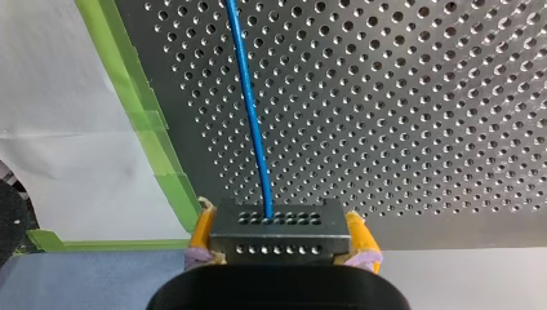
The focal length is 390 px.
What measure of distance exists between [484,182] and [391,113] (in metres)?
0.130

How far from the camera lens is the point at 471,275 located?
514mm

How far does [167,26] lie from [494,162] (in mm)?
345

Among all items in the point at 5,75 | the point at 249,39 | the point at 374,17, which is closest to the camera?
the point at 374,17

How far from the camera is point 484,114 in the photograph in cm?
36.0

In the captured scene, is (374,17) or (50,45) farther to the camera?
(50,45)

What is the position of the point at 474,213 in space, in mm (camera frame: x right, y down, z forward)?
(224, 54, 440)

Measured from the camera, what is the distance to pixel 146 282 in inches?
27.07

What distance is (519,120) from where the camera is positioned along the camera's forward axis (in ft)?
1.177

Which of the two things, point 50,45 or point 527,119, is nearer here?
point 527,119

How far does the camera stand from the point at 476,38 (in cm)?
31.9

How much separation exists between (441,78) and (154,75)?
275mm

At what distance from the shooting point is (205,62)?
0.374m

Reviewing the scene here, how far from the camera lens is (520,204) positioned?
0.420 m

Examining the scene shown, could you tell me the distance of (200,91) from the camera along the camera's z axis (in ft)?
1.301

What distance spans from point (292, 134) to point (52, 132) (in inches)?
12.12

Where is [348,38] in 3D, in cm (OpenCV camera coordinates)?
(6.4, -11.0, 33.6)

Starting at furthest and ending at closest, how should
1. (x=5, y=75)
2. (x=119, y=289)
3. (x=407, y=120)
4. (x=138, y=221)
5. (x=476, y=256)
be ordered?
(x=119, y=289) → (x=138, y=221) → (x=476, y=256) → (x=5, y=75) → (x=407, y=120)

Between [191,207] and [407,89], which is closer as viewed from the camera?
[407,89]

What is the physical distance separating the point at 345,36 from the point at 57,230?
0.547m

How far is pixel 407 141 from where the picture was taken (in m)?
0.393

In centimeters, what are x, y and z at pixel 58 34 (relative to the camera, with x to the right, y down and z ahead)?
(-21.6, -13.1, 38.8)

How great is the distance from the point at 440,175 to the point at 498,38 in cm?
14.9
